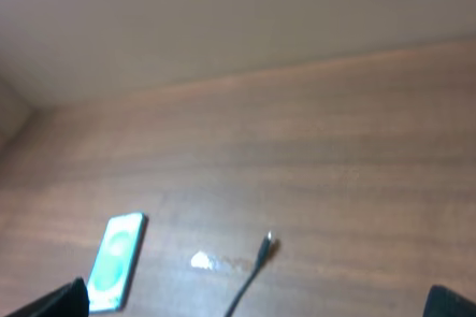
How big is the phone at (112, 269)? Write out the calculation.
True span: about 14.2 cm
Edges: (101, 310), (128, 214)
Apparent span = sqrt((128 - 101)^2 + (310 - 214)^2) = 100 px
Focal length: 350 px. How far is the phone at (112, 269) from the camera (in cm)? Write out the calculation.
Depth = focal length * true span / apparent span = 350 * 14.2 / 100 = 49.7 cm
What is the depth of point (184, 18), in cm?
61.5
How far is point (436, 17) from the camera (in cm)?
50.1
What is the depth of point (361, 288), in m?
0.35
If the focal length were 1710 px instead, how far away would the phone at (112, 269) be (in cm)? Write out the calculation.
Depth = focal length * true span / apparent span = 1710 * 14.2 / 100 = 242.8 cm
